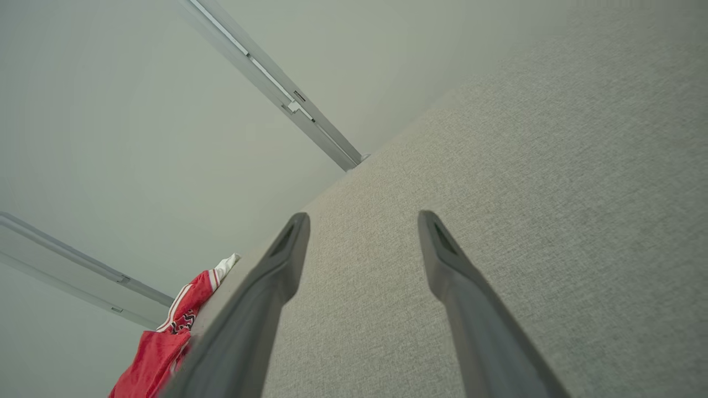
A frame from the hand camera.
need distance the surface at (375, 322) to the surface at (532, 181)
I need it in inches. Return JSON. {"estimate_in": 6.9}
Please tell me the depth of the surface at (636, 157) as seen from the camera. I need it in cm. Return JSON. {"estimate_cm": 17.5}
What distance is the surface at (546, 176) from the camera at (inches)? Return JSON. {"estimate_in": 8.3}
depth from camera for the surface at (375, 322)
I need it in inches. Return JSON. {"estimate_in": 9.2}
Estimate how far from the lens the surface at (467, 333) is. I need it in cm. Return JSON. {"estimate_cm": 6.6}
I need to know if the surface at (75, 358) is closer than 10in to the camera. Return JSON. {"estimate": false}
